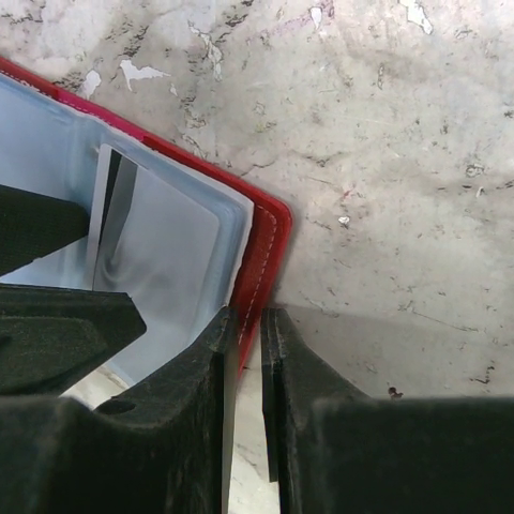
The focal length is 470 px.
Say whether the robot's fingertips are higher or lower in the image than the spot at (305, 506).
Higher.
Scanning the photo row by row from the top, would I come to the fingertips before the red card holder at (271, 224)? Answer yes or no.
No.
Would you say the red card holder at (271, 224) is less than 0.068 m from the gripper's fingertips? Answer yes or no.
Yes.
